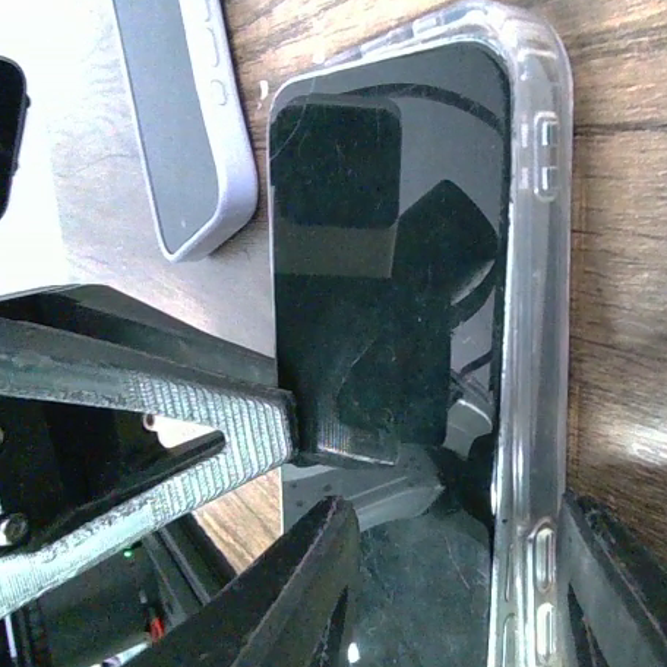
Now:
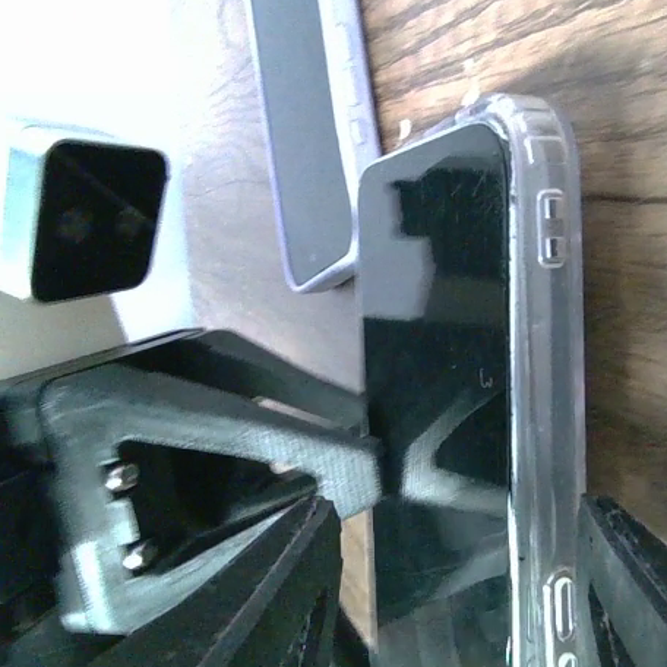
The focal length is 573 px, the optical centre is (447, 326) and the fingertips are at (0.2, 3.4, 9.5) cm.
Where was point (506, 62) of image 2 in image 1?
[347, 18]
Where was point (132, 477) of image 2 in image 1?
out of view
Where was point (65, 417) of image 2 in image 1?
out of view
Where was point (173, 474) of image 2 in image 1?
[47, 436]
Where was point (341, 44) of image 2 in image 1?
[198, 5]
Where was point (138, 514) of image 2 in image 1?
out of view
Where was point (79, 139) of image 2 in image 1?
out of view
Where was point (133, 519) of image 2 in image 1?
out of view
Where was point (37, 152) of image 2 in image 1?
out of view
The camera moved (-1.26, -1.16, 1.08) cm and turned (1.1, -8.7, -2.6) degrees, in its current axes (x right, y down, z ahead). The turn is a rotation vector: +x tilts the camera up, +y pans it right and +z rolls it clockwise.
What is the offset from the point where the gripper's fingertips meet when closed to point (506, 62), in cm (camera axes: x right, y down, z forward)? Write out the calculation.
In image 1: (347, 18)
Lens distortion: small
With the camera's turn undone = (347, 18) rotated by (-1.1, 8.7, 2.6) degrees = (449, 34)
Parallax in x = 449 - 506 = -57 px
Pixels from centre = 449 - 447 = 2 px
Depth = (focal length * move right - pixels from centre * move ahead) / parallax = (573 * (-1.26) - 2 * 1.08) / (-57) = (-721.98 - 2.16) / (-57) = -724.14 / (-57) = 12.7 cm
Right of the camera = (x - centre x) * depth / focal length = (506 - 447) * 12.7 / 573 = 1.3 cm
Down from the camera = (y - centre y) * depth / focal length = (62 - 326) * 12.7 / 573 = -5.9 cm
From the fingertips = (right, down, depth) - fingertips = (1.3, -5.9, 12.7) - (0.2, 3.4, 9.5) = (1.1, -9.3, 3.2) cm
Is that point where the fingertips would close? no
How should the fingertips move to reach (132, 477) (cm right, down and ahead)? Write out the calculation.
In image 1: out of view, so can't triangulate
Depth by eye: about 13.7 cm
Right of the camera = (x - centre x) * depth / focal length = (132 - 447) * 13.7 / 573 = -7.5 cm
Down from the camera = (y - centre y) * depth / focal length = (477 - 326) * 13.7 / 573 = 3.6 cm
From the fingertips = (right, down, depth) - fingertips = (-7.5, 3.6, 13.7) - (0.2, 3.4, 9.5) = (-7.7, 0.2, 4.2) cm
Is that point where the fingertips would close? no
